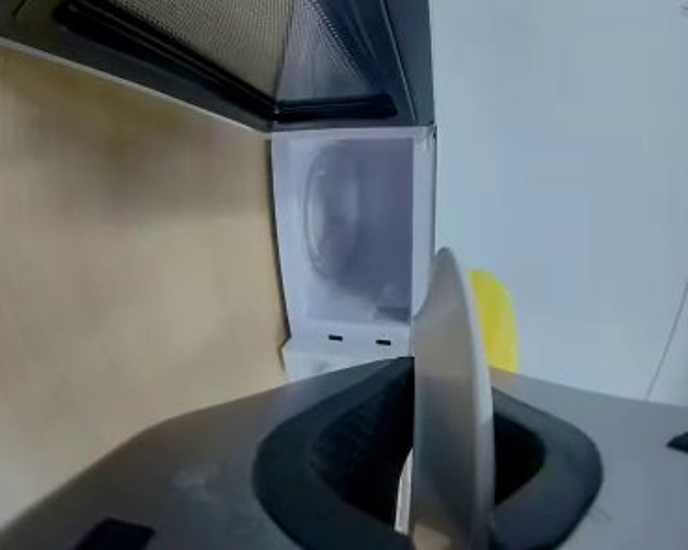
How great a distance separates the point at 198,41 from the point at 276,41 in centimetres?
5.0

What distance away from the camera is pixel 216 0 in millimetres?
97

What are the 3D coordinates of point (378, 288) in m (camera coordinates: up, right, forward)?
(-0.020, 0.048, 0.399)

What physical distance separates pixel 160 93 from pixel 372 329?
1.213 ft

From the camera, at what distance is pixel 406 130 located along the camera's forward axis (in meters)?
0.284

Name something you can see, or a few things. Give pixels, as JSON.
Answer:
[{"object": "corn", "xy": [493, 316]}, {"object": "plate", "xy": [450, 303]}]

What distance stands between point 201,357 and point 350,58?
32.0cm

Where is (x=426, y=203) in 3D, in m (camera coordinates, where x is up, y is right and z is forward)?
(0.085, 0.097, 0.316)

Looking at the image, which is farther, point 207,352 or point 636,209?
point 636,209

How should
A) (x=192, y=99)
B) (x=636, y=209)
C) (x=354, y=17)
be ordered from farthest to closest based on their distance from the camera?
(x=636, y=209) > (x=192, y=99) > (x=354, y=17)

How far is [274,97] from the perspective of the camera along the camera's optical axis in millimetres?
246

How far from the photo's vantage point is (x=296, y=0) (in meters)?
0.101

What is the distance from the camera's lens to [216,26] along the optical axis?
0.400 feet

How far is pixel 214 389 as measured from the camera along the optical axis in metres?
0.326

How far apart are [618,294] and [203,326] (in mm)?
1169

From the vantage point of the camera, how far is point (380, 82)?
7.55 inches

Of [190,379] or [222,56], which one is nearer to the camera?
[222,56]

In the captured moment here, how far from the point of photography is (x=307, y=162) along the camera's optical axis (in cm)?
36.1
